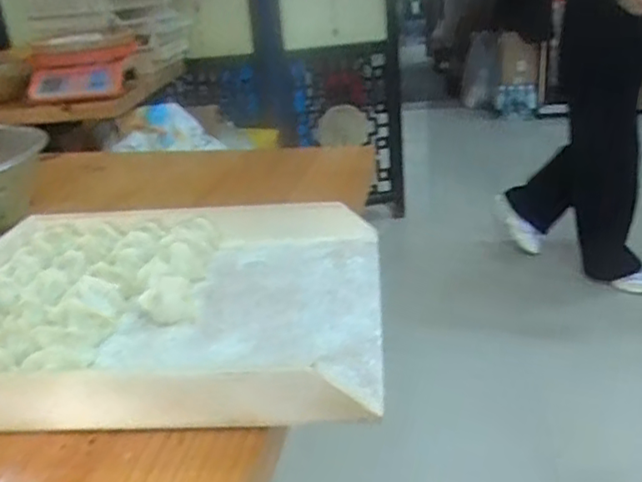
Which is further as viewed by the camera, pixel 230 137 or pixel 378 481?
pixel 230 137

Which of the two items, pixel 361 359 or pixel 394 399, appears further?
pixel 394 399

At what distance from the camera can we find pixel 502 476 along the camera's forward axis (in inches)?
67.78

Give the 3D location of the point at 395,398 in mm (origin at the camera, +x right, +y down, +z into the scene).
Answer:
(192, 403, 1641)

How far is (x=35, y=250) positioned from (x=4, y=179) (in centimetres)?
9.3

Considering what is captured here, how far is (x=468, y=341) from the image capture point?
1595 millimetres

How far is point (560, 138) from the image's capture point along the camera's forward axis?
8.877 feet

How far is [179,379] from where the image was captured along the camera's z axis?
0.383 m

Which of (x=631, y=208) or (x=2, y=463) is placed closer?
(x=2, y=463)

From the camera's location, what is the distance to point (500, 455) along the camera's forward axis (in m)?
1.713

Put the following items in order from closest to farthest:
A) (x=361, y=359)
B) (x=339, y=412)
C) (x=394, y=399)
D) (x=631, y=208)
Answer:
1. (x=339, y=412)
2. (x=361, y=359)
3. (x=394, y=399)
4. (x=631, y=208)

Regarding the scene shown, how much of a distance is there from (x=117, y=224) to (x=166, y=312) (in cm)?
17.2

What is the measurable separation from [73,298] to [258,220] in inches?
8.24

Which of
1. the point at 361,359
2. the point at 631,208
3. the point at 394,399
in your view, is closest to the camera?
the point at 361,359

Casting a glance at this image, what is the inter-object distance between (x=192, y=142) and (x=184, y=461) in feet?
4.675

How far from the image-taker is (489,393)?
1.662 metres

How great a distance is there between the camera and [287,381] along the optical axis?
37.6 centimetres

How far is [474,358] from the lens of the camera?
1612 mm

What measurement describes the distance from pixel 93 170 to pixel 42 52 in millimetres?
802

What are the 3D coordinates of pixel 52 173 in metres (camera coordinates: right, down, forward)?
(-0.419, -0.106, 1.000)

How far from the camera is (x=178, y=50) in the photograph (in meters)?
1.976

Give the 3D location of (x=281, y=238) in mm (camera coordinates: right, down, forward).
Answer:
(-39, -3, 636)

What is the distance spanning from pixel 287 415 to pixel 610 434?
155.1 cm
